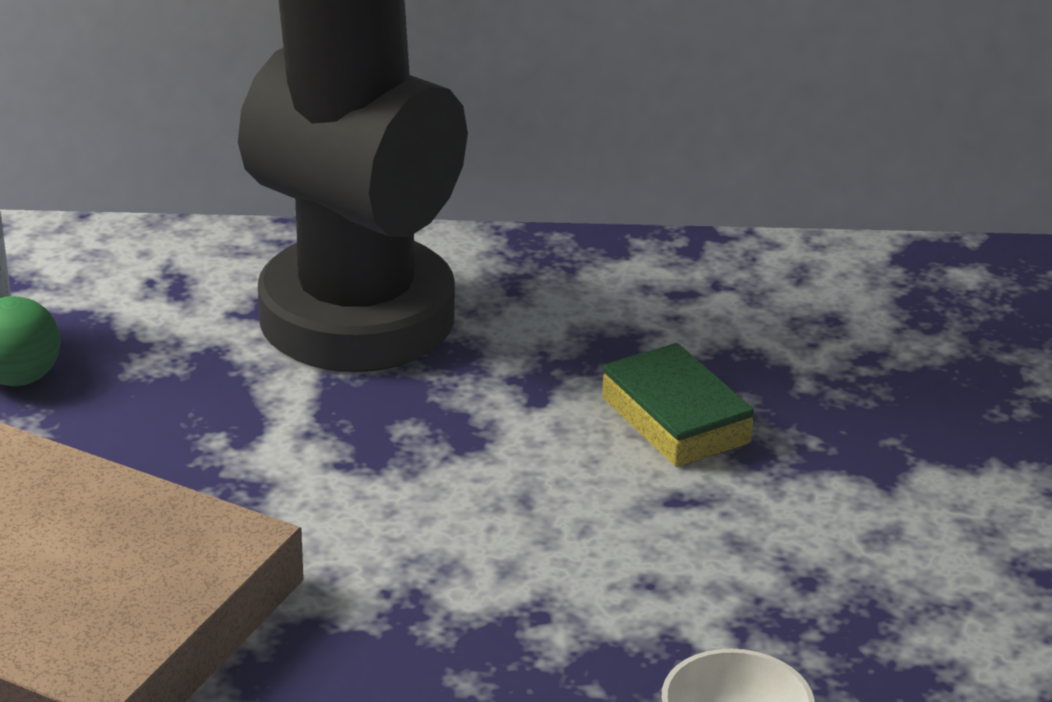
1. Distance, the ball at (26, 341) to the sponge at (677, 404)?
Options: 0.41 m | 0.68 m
0.41 m
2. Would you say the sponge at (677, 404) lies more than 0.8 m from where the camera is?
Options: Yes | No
Yes
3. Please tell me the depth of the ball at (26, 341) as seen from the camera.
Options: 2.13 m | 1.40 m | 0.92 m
1.40 m
